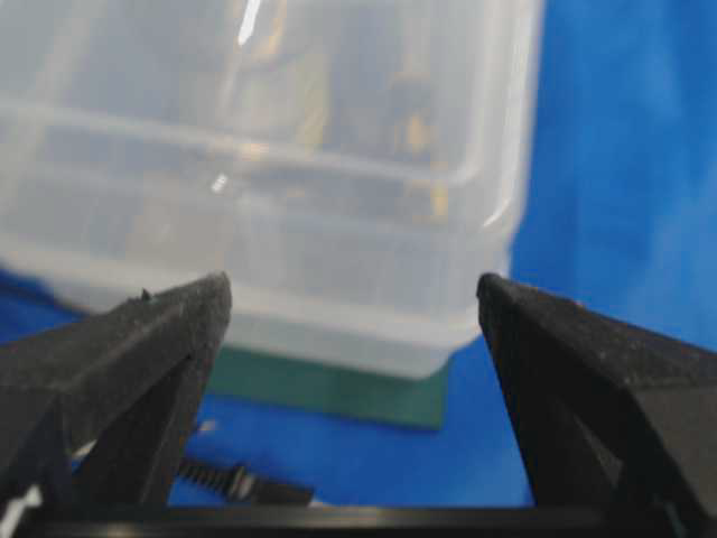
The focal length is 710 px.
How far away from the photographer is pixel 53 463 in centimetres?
9.0

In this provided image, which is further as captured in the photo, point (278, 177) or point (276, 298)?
point (278, 177)

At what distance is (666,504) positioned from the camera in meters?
0.085

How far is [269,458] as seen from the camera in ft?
0.929

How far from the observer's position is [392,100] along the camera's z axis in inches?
14.19

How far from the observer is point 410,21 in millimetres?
385

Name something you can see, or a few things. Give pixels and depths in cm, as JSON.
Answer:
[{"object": "box", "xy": [280, 169], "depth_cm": 34.1}]

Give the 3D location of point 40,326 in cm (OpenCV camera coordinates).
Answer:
(-13.0, 2.7, 30.4)

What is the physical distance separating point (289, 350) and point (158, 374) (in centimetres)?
16.4

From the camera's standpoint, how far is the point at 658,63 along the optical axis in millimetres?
383

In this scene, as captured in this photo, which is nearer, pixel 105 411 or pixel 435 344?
pixel 105 411

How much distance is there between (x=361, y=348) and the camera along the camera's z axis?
259mm

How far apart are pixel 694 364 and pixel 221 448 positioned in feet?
0.714

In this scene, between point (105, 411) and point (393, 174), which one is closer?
point (105, 411)

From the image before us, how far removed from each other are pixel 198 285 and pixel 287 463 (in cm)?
15.2

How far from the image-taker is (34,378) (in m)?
0.096

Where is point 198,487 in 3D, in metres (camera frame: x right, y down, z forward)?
(-0.057, 0.086, 0.274)

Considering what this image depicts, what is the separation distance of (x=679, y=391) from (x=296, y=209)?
0.254 meters
